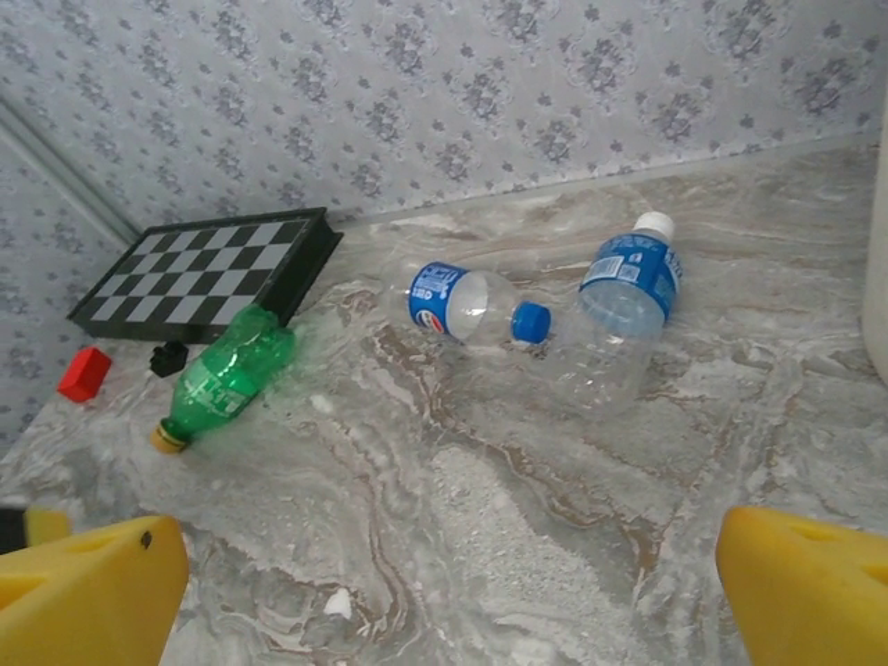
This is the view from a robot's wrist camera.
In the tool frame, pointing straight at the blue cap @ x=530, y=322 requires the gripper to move down.
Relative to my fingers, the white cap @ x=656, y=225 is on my right.
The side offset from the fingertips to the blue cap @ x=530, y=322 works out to 64mm right.
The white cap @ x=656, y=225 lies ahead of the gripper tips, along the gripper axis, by 330mm.
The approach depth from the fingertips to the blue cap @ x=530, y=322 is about 301mm.
